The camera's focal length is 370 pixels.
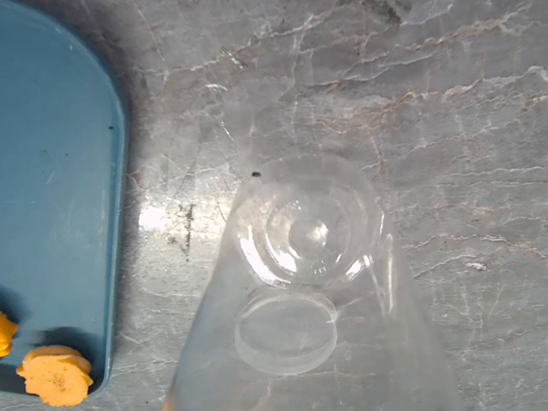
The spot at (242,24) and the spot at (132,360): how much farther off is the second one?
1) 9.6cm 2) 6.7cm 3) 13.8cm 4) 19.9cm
1

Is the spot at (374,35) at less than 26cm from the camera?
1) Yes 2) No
1

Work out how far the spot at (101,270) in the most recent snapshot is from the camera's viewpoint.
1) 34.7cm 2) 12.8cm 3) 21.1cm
3

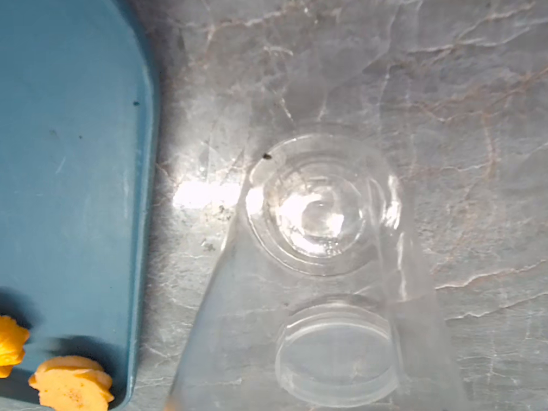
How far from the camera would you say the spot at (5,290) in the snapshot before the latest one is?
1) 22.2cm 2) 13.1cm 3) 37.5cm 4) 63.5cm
1

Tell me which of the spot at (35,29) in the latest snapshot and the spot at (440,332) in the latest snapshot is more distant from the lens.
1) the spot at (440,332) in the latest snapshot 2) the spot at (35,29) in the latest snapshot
1

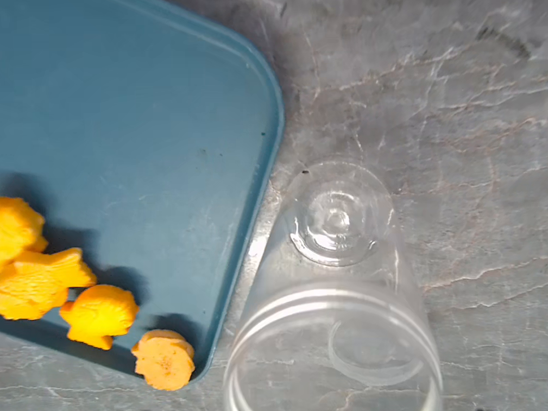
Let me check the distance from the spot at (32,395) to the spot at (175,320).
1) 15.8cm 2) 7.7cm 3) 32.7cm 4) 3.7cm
1

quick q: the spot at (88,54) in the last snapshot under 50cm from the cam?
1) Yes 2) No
1

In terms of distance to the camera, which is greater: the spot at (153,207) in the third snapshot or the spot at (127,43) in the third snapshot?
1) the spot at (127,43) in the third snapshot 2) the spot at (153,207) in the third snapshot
2

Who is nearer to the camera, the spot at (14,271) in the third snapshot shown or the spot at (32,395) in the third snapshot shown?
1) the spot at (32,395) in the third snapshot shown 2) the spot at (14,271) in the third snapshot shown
2

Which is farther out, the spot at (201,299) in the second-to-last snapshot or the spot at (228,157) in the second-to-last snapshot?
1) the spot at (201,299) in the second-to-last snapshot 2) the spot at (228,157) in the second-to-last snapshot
1

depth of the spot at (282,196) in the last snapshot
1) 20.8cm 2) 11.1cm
1

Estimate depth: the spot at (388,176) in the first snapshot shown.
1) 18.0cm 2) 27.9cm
1

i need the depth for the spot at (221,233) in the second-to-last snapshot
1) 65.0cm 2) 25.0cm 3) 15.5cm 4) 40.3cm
3

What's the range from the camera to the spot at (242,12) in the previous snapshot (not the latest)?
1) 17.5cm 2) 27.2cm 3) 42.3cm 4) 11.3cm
4

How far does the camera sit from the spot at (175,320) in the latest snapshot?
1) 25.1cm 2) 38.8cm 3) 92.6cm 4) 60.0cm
1

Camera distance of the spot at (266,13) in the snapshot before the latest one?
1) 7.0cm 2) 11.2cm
2

